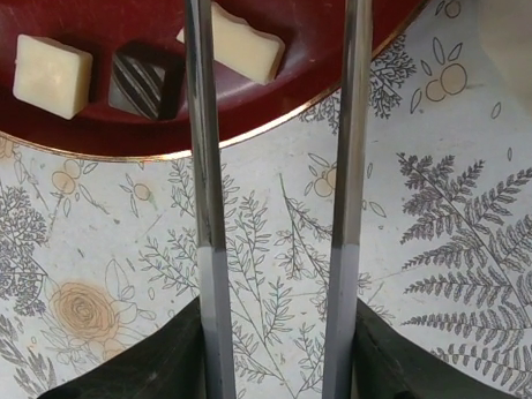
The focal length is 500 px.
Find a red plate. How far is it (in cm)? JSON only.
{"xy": [95, 2], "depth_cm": 19.9}
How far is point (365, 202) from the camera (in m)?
0.216
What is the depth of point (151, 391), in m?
0.075
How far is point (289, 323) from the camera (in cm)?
25.2
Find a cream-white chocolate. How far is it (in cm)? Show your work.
Location: (51, 84)
Endpoints: (15, 72), (89, 83)
Span in the image = √((89 − 15)² + (83 − 72)²) = 75 px
Real span ≈ 2.9 cm
Distance = focal length × real span / span in the image = 500 × 2.9 / 75 = 19.3 cm
